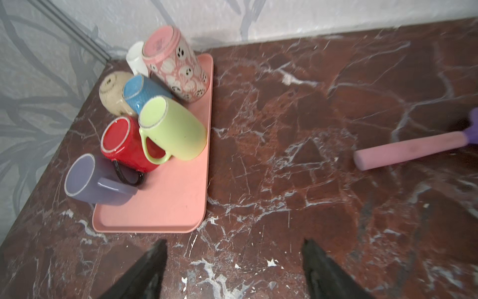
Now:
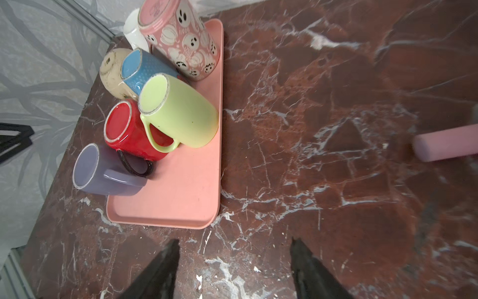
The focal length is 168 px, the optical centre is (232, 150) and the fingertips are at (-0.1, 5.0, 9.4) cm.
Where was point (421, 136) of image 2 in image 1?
[357, 152]
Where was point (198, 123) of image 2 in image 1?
[189, 139]
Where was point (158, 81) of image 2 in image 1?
[158, 102]
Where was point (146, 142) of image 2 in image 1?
[140, 154]
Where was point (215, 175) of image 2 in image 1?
[202, 184]
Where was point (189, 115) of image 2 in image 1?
[182, 131]
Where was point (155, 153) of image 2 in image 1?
[147, 164]
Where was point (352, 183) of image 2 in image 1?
[313, 188]
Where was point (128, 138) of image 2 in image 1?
[124, 149]
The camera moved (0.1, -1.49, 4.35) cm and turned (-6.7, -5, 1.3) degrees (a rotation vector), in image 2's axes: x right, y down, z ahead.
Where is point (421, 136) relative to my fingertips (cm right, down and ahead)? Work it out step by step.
Same point in image 1: (357, 152)
Lens distortion: small
Corrected for the turn = (357, 152) rotated by (6.7, 5, -1.3) degrees = (382, 128)
Parallax in x = 382 - 421 = -39 px
Pixels from centre = 382 - 232 = 150 px
Depth = (focal length × move right - pixels from centre × move ahead) / parallax = (168 × 0.1 - 150 × 4.35) / (-39) = (16.8 - 652.5) / (-39) = -635.7 / (-39) = 16.3 cm
Right of the camera = (x - centre x) × depth / focal length = (421 - 232) × 16.3 / 168 = 18.3 cm
Down from the camera = (y - centre y) × depth / focal length = (136 - 150) × 16.3 / 168 = -1.4 cm
Offset = (right, down, depth) - fingertips = (18.3, -1.4, 16.3) - (-0.1, 5.0, 9.4) = (18.4, -6.4, 6.9) cm
Would closing now pinch that exact spot? no
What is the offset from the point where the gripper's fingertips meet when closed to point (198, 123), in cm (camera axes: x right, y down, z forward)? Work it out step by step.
Same point in image 1: (189, 139)
Lens distortion: small
Corrected for the turn = (189, 139) rotated by (6.7, 5, -1.3) degrees = (203, 120)
Parallax in x = 203 - 198 = 5 px, too small to triangulate
Depth ≈ 25.2 cm
Right of the camera ≈ -5.2 cm
Down from the camera ≈ -3.7 cm
Offset = (right, down, depth) - fingertips = (-5.2, -3.7, 25.2) - (-0.1, 5.0, 9.4) = (-5.1, -8.7, 15.8) cm
Would closing now pinch that exact spot? no
